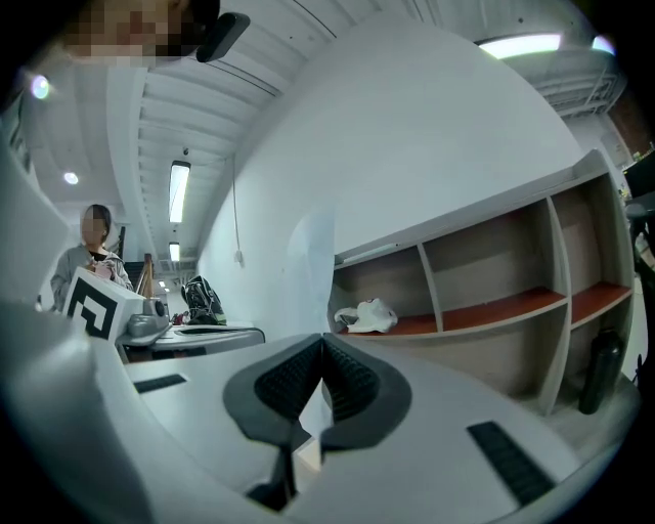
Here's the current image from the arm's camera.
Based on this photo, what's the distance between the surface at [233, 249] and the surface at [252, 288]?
0.526 m.
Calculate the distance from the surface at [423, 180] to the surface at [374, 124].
0.320 m.
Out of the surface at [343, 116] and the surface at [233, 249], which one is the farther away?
The surface at [233, 249].
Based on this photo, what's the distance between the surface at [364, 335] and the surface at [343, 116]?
0.897 m.
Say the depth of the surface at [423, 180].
0.405 m.
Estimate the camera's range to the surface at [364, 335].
0.408 m.
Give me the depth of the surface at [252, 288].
1.186 m.
